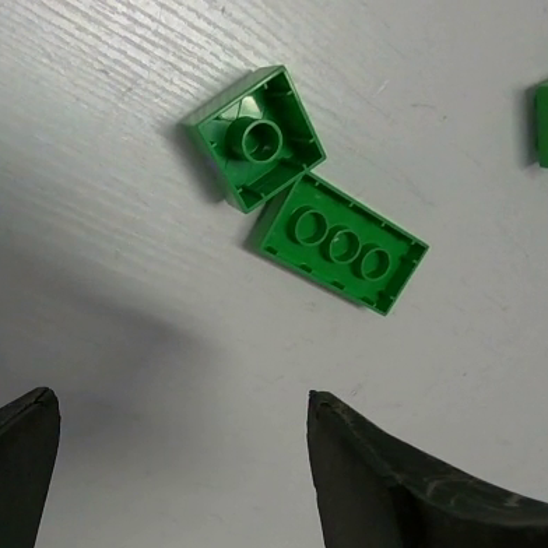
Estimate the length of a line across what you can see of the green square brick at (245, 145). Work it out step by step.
Real size ≈ 3.3 cm
Edges: (211, 166), (304, 110)
Size in pixels = sqrt((304 - 211)^2 + (166 - 110)^2) = 109 px
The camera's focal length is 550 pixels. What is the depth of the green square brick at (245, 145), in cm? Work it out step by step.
Depth = focal length * real size / size in pixels = 550 * 3.3 / 109 = 16.7 cm
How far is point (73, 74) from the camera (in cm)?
16.4
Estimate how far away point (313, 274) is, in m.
0.201
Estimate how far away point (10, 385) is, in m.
0.198
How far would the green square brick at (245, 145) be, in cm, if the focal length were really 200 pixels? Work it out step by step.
Depth = focal length * real size / size in pixels = 200 * 3.3 / 109 = 6.1 cm
